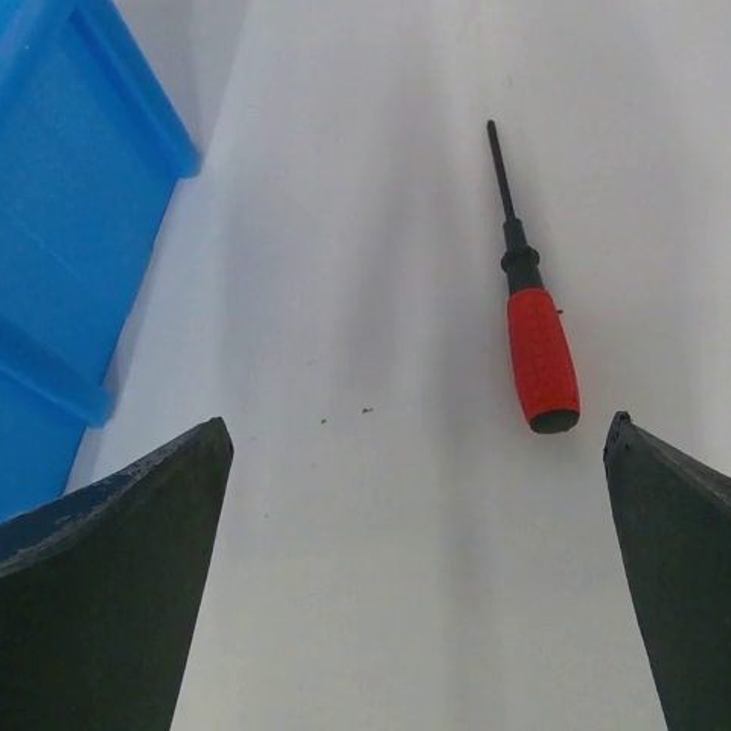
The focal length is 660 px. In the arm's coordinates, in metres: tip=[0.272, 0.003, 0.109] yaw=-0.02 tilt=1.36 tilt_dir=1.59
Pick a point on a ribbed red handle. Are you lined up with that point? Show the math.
Ribbed red handle: at (538, 338)
Going straight down, the gripper lands at: (462, 536)
Offset right in the picture ≈ 0.033 m
Offset up in the picture ≈ 0.069 m
Picture right, in the arm's axes = (cos(yaw), sin(yaw)) = (cos(-0.02), sin(-0.02)) = (1.000, -0.020)
Picture up, in the arm's axes = (-sin(yaw), cos(yaw)) = (0.020, 1.000)
Move = offset right × picture right + offset up × picture up = 0.033 × (1.000, -0.020) + 0.069 × (0.020, 1.000) = (0.034, 0.068) m
Goal = tip + move = (0.272, 0.003) + (0.034, 0.068) = (0.306, 0.071) m
Distance to move = √(0.034² + 0.068²) = 0.076 m
Lined up (within 0.02 m)? 0.076 ≥ 0.02, so no
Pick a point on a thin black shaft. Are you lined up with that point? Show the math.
Thin black shaft: at (501, 174)
Going straight down, the gripper lands at: (462, 536)
Offset right in the picture ≈ 0.023 m
Offset up in the picture ≈ 0.165 m
Picture right, in the arm's axes = (cos(yaw), sin(yaw)) = (cos(-0.02), sin(-0.02)) = (1.000, -0.020)
Picture up, in the arm's axes = (-sin(yaw), cos(yaw)) = (0.020, 1.000)
Move = offset right × picture right + offset up × picture up = 0.023 × (1.000, -0.020) + 0.165 × (0.020, 1.000) = (0.026, 0.165) m
Goal = tip + move = (0.272, 0.003) + (0.026, 0.165) = (0.298, 0.168) m
Distance to move = √(0.026² + 0.165²) = 0.167 m
Lined up (within 0.02 m)? 0.167 ≥ 0.02, so no
